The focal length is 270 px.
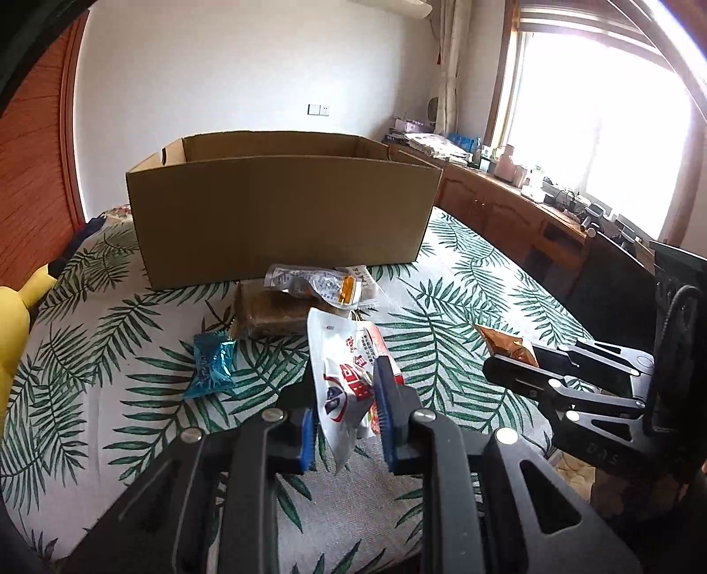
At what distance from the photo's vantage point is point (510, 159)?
1.318m

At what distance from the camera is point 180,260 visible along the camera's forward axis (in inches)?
8.45

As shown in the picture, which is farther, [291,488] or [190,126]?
[190,126]

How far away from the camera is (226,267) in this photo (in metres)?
0.240

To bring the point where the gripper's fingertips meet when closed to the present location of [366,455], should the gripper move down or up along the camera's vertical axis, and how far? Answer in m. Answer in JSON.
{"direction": "down", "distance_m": 0.063}

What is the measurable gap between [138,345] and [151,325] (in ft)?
0.075

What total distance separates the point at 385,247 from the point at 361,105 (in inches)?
82.07

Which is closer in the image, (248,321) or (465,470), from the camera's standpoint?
(465,470)

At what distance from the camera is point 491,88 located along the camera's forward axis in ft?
4.377

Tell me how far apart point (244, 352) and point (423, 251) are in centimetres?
27.2

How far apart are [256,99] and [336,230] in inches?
74.82

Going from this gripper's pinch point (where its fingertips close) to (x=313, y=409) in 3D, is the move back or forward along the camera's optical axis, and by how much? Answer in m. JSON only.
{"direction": "back", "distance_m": 0.041}

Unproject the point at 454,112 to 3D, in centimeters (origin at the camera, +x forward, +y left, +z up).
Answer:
(165.5, -79.8, 139.9)

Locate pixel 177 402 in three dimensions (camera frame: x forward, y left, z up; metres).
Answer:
(0.145, 0.117, -0.074)

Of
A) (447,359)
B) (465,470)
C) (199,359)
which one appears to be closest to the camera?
(465,470)

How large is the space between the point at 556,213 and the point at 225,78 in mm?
2188

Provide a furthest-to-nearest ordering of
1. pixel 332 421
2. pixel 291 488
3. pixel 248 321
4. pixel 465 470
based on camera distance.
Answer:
pixel 248 321 > pixel 291 488 > pixel 332 421 > pixel 465 470

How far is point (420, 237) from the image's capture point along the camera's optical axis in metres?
0.308

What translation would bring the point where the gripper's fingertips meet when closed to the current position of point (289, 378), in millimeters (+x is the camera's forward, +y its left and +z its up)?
(51, 43, -25)

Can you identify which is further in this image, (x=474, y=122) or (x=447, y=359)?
(x=474, y=122)

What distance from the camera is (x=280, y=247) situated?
0.249 metres

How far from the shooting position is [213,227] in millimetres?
208

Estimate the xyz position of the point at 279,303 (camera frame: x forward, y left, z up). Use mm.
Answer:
(209, 57, -8)

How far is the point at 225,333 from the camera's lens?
0.188 m

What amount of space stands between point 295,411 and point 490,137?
2103 mm

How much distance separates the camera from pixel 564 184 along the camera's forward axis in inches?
48.21

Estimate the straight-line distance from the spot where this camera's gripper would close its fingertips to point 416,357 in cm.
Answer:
10.1
